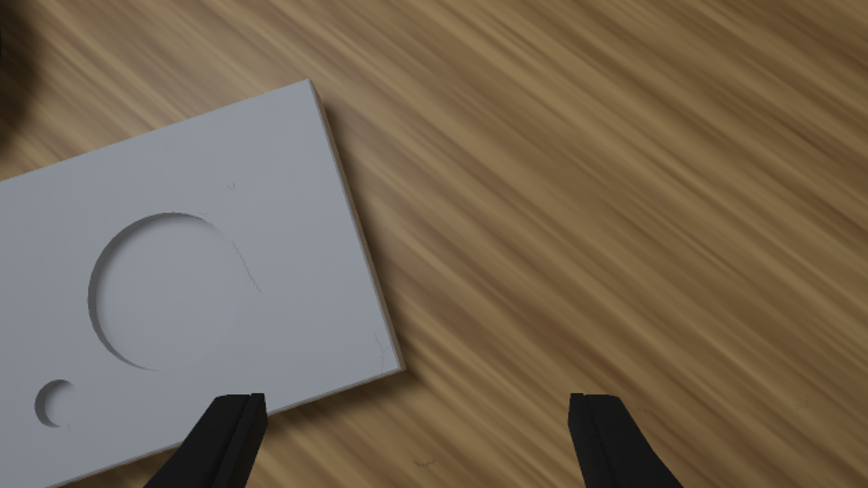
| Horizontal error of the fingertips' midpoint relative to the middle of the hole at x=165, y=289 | 6.7 centimeters |
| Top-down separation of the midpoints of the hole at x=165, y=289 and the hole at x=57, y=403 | 3.5 centimeters |
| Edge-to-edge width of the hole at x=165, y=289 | 3.7 centimeters |
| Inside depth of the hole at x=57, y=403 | 0.3 centimeters |
